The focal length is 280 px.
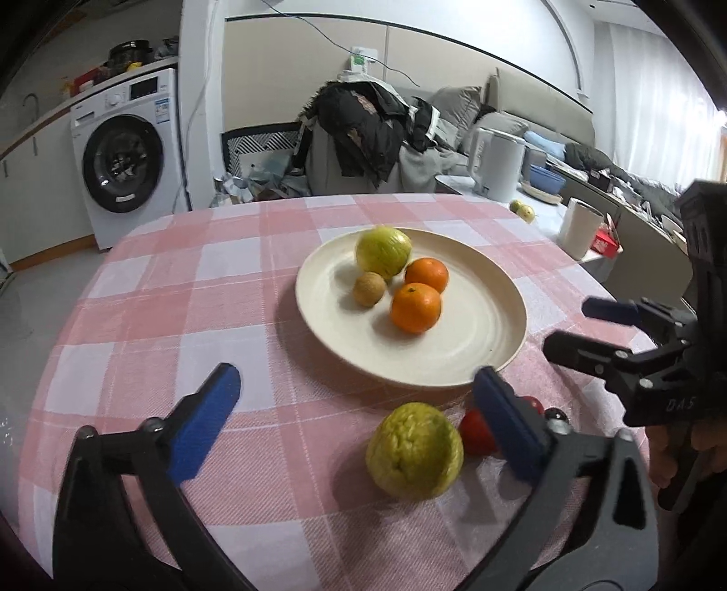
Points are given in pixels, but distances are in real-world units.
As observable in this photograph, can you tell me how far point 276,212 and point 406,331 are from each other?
25.4 centimetres

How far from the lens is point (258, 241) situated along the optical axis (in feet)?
0.987

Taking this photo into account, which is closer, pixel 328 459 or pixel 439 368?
pixel 328 459

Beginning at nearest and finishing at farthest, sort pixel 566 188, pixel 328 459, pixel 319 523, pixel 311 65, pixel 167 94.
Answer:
pixel 319 523 < pixel 328 459 < pixel 167 94 < pixel 566 188 < pixel 311 65

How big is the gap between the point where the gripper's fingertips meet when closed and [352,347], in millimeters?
58

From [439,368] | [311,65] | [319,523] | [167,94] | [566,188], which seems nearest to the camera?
[319,523]

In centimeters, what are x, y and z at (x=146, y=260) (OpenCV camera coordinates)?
(-23.7, -3.0, 25.2)

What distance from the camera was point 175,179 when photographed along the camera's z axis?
3.330ft

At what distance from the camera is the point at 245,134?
150.9 centimetres

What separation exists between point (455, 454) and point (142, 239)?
1.310 ft

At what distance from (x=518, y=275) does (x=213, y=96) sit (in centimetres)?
155.1

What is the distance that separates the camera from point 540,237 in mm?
406

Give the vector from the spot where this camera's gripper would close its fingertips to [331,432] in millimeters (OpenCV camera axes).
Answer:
(-14, 48, 14)

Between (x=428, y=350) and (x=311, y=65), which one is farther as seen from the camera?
(x=311, y=65)

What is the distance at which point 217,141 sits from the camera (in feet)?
4.209

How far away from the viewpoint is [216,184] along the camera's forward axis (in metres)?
1.200

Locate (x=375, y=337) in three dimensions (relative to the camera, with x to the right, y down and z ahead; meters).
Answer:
(0.014, 0.036, 0.200)

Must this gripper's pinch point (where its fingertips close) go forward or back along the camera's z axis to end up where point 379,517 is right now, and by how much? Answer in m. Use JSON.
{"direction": "back", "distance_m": 0.025}

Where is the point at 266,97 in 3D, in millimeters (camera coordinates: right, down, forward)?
(-590, -1236, 1459)

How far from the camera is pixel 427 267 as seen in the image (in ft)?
0.731

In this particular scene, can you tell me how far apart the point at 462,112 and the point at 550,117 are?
179.8cm

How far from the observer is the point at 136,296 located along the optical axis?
0.681 ft

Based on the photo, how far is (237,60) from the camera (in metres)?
1.218

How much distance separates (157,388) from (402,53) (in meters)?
2.361

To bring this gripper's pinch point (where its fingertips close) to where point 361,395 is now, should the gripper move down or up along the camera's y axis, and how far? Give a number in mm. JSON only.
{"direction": "down", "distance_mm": 34}

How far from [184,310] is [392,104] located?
4.118 feet

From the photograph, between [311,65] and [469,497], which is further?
[311,65]
